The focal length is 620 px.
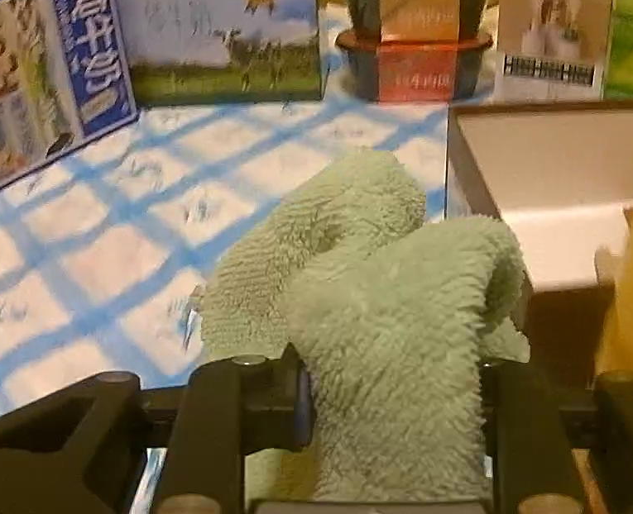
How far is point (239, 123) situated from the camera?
2.557ft

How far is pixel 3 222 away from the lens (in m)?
0.622

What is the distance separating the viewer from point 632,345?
22.4 cm

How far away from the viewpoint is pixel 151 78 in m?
0.808

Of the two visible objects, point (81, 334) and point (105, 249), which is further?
point (105, 249)

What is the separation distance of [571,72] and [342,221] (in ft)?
2.030

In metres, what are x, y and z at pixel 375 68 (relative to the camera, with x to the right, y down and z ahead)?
(0.074, -0.243, 0.769)

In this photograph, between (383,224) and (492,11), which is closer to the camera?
(383,224)

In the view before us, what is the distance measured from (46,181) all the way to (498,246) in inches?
26.72

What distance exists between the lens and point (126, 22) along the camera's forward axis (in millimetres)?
760

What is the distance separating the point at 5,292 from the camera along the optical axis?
0.530 metres

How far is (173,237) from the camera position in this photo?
0.585 metres

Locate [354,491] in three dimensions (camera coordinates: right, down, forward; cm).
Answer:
(0.6, 4.3, 10.7)

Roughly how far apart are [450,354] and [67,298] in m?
0.484

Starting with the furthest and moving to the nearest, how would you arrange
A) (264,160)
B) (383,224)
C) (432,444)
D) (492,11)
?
(492,11) > (264,160) > (383,224) > (432,444)

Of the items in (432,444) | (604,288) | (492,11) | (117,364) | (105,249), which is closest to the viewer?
(432,444)

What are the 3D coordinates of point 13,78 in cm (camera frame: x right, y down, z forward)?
(-36.1, -19.8, 64.4)

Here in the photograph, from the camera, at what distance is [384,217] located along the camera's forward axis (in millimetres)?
150

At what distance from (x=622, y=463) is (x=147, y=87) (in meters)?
0.835

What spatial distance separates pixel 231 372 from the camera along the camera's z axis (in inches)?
3.95

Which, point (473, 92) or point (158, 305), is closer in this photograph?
point (158, 305)

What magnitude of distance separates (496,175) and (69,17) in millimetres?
532

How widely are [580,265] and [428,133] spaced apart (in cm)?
28.5
